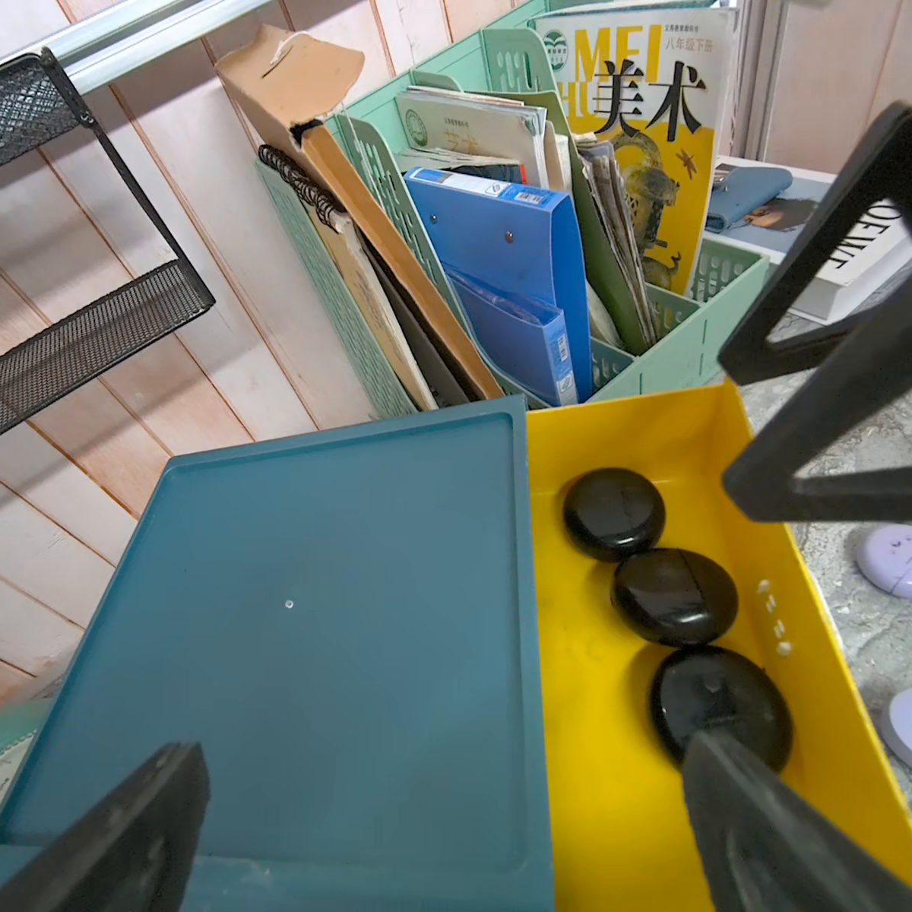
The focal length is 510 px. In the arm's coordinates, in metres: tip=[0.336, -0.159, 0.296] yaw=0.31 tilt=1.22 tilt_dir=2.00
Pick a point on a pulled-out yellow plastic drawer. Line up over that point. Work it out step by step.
Pulled-out yellow plastic drawer: pixel (627, 859)
Where the gripper would land: (514, 821)
Error right in the picture ≈ 0.028 m
Error up in the picture ≈ -0.004 m
Picture right, in the arm's axes = (cos(yaw), sin(yaw)) = (cos(0.31), sin(0.31)) = (0.952, 0.305)
Picture up, in the arm's axes = (-sin(yaw), cos(yaw)) = (-0.305, 0.952)
Move = error right · picture right + error up · picture up = 0.028 · (0.952, 0.305) + (-0.004) · (-0.305, 0.952) = (0.028, 0.005) m
New position = tip + move = (0.336, -0.159) + (0.028, 0.005) = (0.364, -0.154) m
Length of the move = √(0.028² + 0.005²) = 0.028 m
Lined up before moving (within 0.02 m)? 0.028 ≥ 0.02, so no
